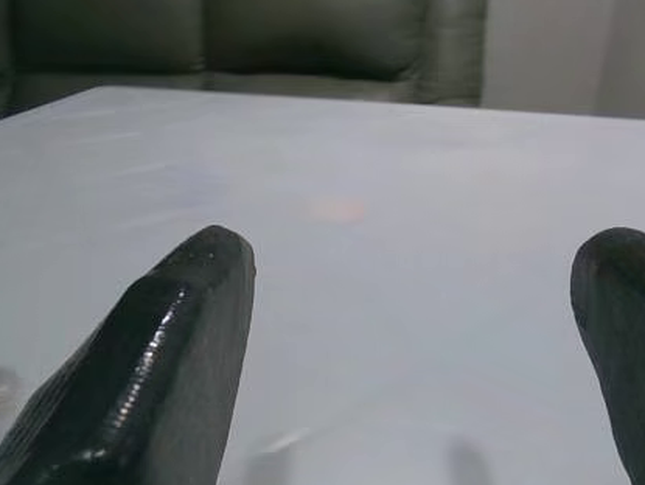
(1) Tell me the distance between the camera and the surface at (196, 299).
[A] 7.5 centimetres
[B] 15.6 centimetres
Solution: [A] 7.5 centimetres
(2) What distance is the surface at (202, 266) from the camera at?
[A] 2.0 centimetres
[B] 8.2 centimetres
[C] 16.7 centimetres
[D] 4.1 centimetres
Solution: [B] 8.2 centimetres
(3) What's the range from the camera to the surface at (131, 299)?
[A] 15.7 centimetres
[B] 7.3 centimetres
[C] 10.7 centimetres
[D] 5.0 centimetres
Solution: [B] 7.3 centimetres
